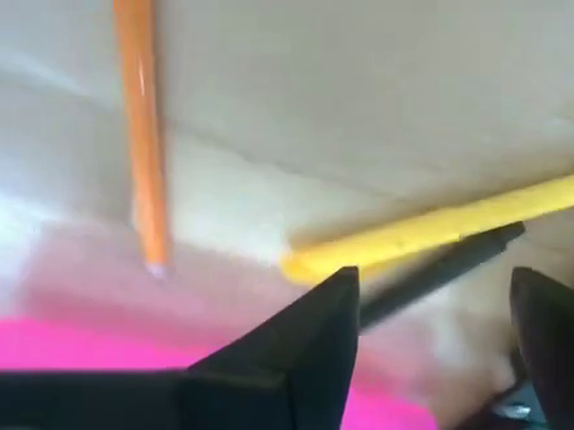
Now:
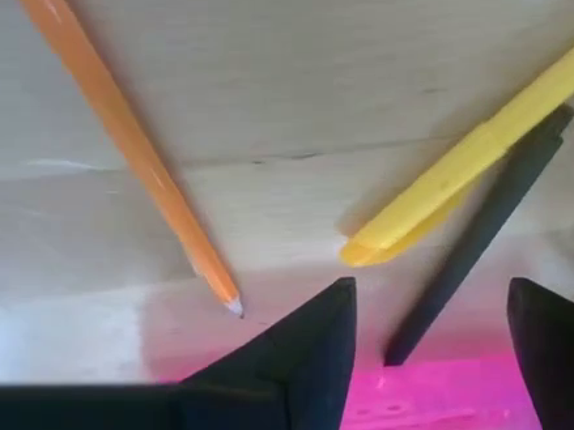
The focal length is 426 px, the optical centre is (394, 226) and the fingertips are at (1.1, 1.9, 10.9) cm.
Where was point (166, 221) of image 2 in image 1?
[129, 169]
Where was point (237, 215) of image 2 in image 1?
[201, 191]
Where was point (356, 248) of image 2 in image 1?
[295, 264]
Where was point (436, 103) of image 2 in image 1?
[421, 175]
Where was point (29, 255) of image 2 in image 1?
out of view
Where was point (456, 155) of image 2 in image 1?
[418, 223]
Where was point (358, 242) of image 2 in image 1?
[301, 259]
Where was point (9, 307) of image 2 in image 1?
out of view
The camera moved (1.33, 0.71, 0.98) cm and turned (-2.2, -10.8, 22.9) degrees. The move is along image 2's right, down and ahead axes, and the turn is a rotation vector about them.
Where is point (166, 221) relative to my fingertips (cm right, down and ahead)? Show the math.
In image 1: (129, 169)
Lens distortion: small
Without the rotation = (129, 169) rotated by (2.2, 10.8, -22.9) degrees = (224, 242)
Disparity in x = 224 - 166 = 58 px
Pixels from centre = 224 - 394 = -170 px
Depth = (focal length × move right - pixels from centre × move ahead) / disparity = (426 × 1.33 - (-170) × 0.98) / 58 = (566.58 - (-166.6)) / 58 = 733.18 / 58 = 12.6 cm
Right of the camera = (x - centre x) × depth / focal length = (166 - 394) × 12.6 / 426 = -6.7 cm
Down from the camera = (y - centre y) × depth / focal length = (221 - 226) × 12.6 / 426 = -0.1 cm
Offset = (right, down, depth) - fingertips = (-6.7, -0.1, 12.6) - (1.1, 1.9, 10.9) = (-7.8, -2.0, 1.7) cm
Between the fingers? no
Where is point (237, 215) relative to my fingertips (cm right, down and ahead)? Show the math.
In image 1: (201, 191)
Lens distortion: small
Without the rotation = (201, 191) rotated by (2.2, 10.8, -22.9) degrees = (288, 235)
Disparity in x = 288 - 237 = 51 px
Pixels from centre = 288 - 394 = -106 px
Depth = (focal length × move right - pixels from centre × move ahead) / disparity = (426 × 1.33 - (-106) × 0.98) / 51 = (566.58 - (-103.88)) / 51 = 670.46 / 51 = 13.1 cm
Right of the camera = (x - centre x) × depth / focal length = (237 - 394) × 13.1 / 426 = -4.8 cm
Down from the camera = (y - centre y) × depth / focal length = (215 - 226) × 13.1 / 426 = -0.3 cm
Offset = (right, down, depth) - fingertips = (-4.8, -0.3, 13.1) - (1.1, 1.9, 10.9) = (-5.9, -2.2, 2.2) cm
Between the fingers? no
